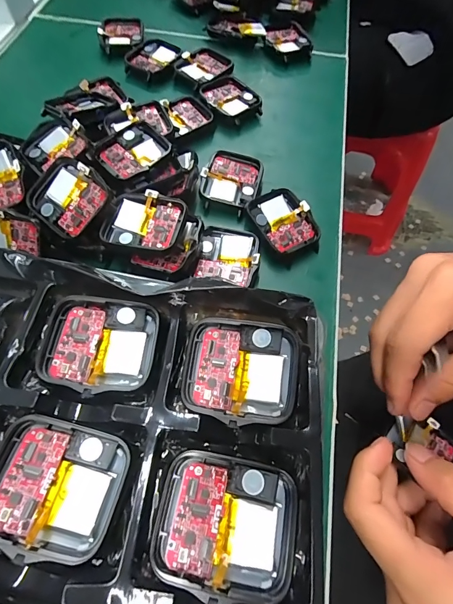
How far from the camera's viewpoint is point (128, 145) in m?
0.222

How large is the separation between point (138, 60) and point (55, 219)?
0.609ft

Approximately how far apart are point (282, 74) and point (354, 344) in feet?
2.494

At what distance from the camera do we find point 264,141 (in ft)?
0.861

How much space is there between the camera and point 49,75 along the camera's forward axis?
1.075 feet

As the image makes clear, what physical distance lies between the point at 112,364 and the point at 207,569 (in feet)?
0.245

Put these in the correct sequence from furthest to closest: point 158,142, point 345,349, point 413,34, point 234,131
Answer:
point 345,349
point 413,34
point 234,131
point 158,142

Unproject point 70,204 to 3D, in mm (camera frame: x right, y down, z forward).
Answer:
(-86, -54, 193)

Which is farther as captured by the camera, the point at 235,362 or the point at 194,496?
the point at 235,362

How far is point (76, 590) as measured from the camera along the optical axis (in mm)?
98

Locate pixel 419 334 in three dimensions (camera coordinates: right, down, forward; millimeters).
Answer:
(104, 17, 188)

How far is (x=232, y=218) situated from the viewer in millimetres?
229

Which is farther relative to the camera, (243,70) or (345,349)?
(345,349)

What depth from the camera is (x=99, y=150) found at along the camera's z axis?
21.8 cm

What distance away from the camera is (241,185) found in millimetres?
233

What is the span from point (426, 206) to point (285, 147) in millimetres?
1132

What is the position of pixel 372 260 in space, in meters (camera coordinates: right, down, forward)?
(0.450, -0.128, 1.083)

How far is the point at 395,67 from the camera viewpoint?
22.75 inches

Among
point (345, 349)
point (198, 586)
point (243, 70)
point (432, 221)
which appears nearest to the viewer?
point (198, 586)

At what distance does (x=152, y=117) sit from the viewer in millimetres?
242

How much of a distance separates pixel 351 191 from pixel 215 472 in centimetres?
127.5

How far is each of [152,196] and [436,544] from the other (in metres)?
0.255

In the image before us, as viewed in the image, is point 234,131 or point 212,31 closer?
point 234,131
